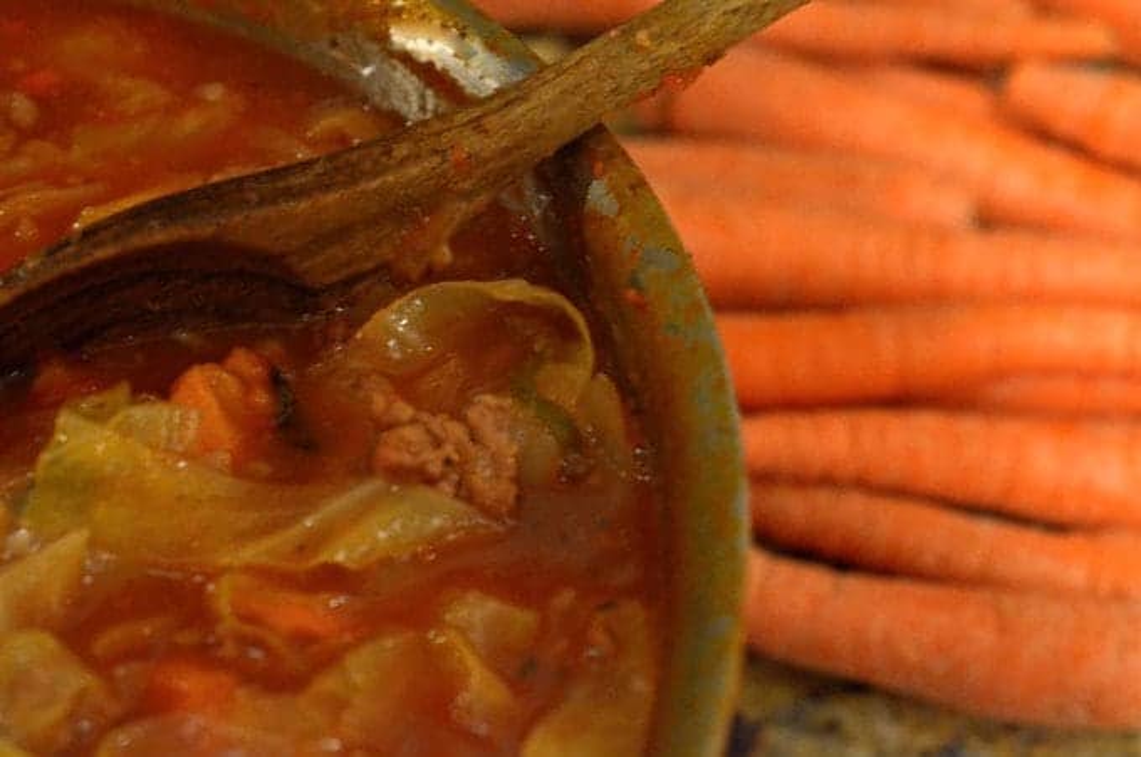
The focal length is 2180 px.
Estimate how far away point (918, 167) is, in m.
0.548
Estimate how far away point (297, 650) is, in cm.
34.9
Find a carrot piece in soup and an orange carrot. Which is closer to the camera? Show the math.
Carrot piece in soup: pixel (230, 405), depth ≈ 36.9 cm
Orange carrot: pixel (801, 178), depth ≈ 54.1 cm
Compare the depths: 36.9 < 54.1
Closer to the camera: carrot piece in soup
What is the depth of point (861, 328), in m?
0.501
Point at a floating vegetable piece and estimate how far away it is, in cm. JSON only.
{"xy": [225, 504], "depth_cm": 36.0}
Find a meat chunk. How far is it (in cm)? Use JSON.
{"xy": [452, 448], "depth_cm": 35.9}
